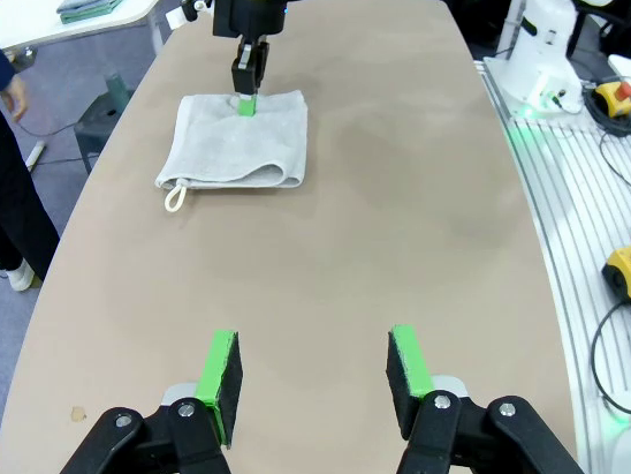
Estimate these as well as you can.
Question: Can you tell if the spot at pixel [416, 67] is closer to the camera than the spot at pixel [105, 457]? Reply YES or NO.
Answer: NO

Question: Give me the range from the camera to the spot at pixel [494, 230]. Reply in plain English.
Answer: The depth is 47.0 centimetres.

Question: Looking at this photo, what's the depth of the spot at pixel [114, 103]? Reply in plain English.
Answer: Approximately 134.7 centimetres.

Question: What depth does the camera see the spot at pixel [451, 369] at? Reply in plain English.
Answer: Approximately 37.4 centimetres.

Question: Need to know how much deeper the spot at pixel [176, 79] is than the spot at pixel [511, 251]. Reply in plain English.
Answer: About 21.3 centimetres further away.

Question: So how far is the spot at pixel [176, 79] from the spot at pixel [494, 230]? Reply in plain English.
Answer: Best guess: 56.1 centimetres.

